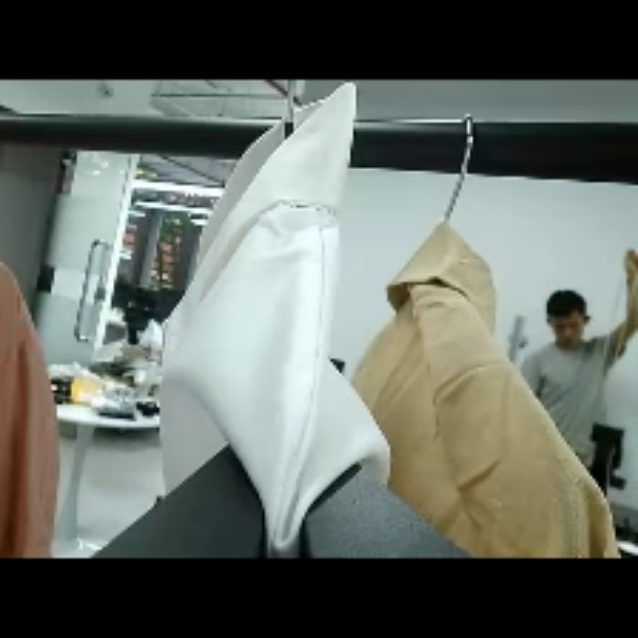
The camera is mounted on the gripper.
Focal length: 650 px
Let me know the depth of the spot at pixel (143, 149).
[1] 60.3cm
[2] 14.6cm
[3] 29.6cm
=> [1]
